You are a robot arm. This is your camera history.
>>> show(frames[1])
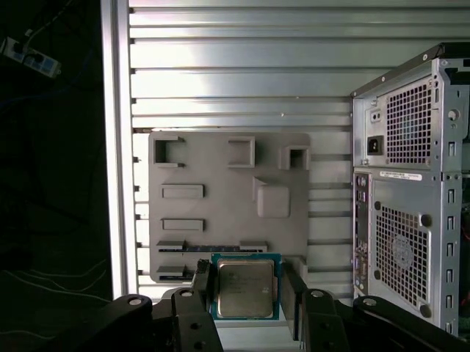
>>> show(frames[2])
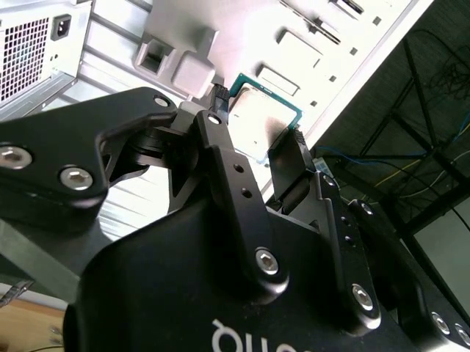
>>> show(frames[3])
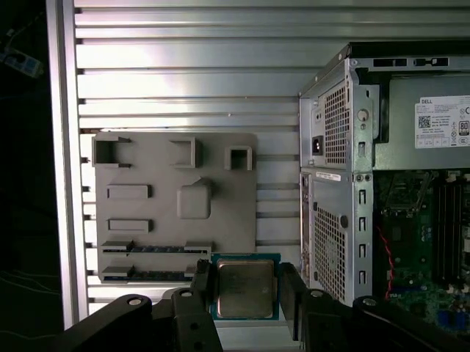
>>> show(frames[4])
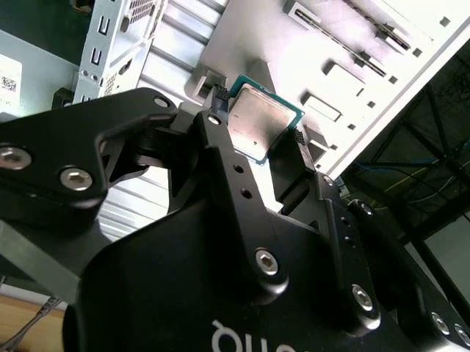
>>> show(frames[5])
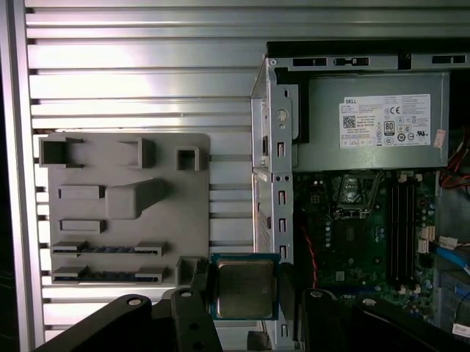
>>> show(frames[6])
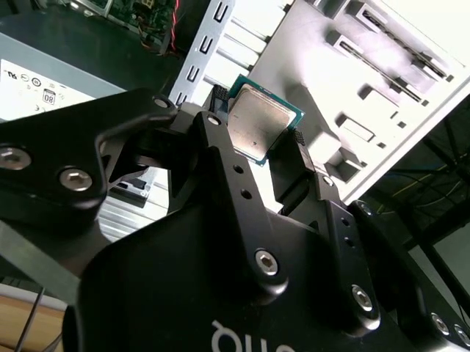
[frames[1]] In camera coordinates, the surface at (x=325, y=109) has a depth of 39.7 cm.
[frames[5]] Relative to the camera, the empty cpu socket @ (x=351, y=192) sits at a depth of 38.4 cm.
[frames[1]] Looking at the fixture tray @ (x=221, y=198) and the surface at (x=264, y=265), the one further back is the fixture tray @ (x=221, y=198).
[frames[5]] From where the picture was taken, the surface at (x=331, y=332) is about 8.4 cm away.
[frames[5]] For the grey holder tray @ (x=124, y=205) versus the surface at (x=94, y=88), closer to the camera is the grey holder tray @ (x=124, y=205).
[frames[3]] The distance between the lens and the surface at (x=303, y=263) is 38.5 cm.
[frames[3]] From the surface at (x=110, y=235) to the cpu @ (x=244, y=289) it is 30.5 cm.
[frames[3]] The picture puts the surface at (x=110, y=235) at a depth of 39.6 cm.
